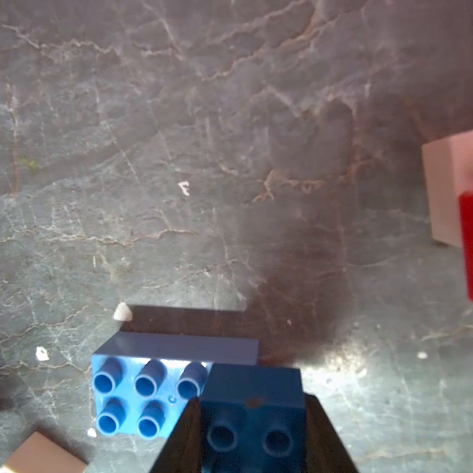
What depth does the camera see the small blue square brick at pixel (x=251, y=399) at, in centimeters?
8.8
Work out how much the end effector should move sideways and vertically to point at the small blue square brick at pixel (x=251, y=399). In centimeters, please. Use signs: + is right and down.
(+0.1, -1.1)
